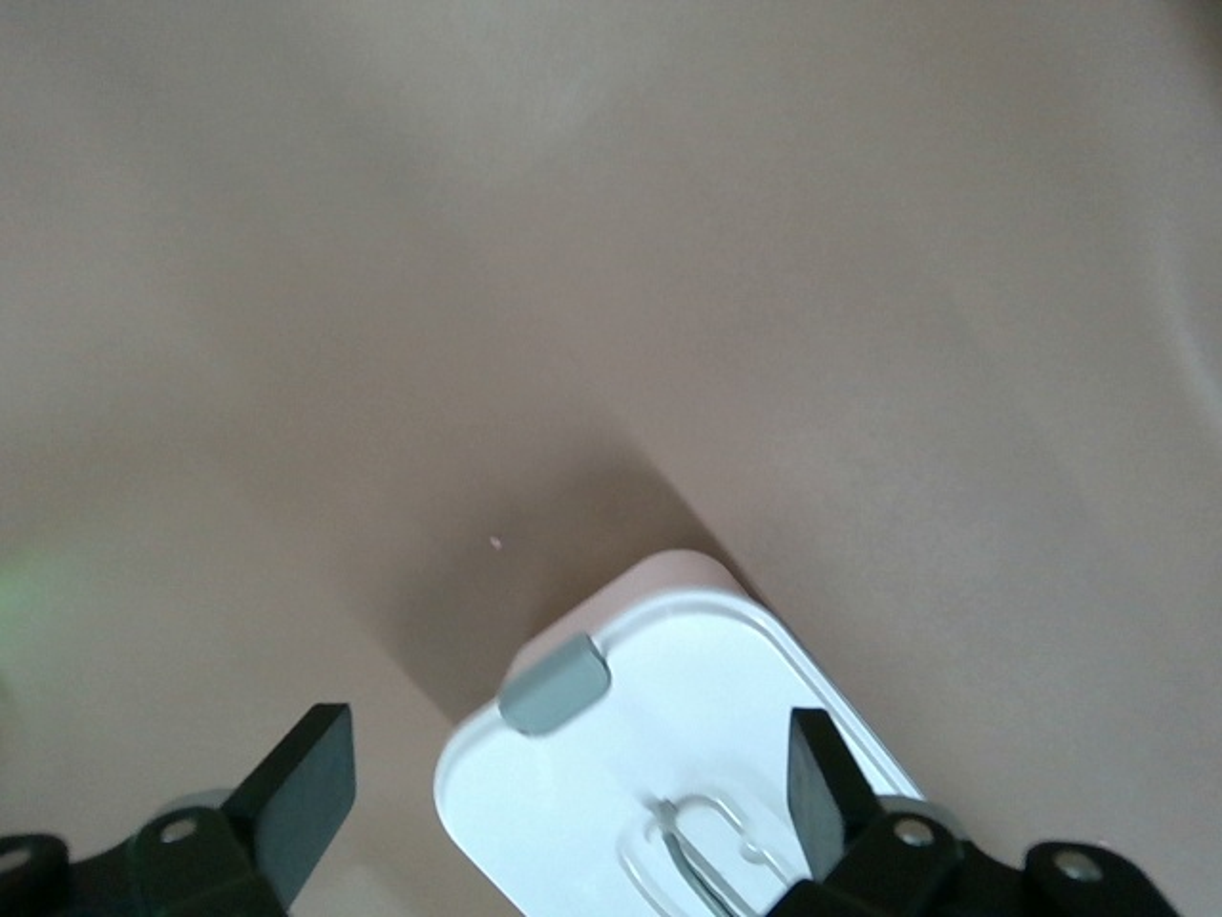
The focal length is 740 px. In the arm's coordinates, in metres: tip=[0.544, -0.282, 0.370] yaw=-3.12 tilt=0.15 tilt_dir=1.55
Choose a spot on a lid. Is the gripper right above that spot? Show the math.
Lid: at (634, 778)
Where the gripper would land: (605, 433)
Offset right in the image ≈ 0.016 m
Offset up in the image ≈ -0.172 m
Image right, in the arm's axes = (cos(yaw), sin(yaw)) = (cos(-3.12), sin(-3.12)) = (-1.000, -0.022)
Image up, in the arm's axes = (-sin(yaw), cos(yaw)) = (0.022, -1.000)
Move = offset right × image right + offset up × image up = 0.016 × (-1.000, -0.022) + (-0.172) × (0.022, -1.000) = (-0.020, 0.172) m
Target = tip + move = (0.544, -0.282) + (-0.020, 0.172) = (0.524, -0.110) m
Distance to move = √((-0.020)² + 0.172²) = 0.173 m
Lined up (within 0.02 m)? 0.173 ≥ 0.02, so no
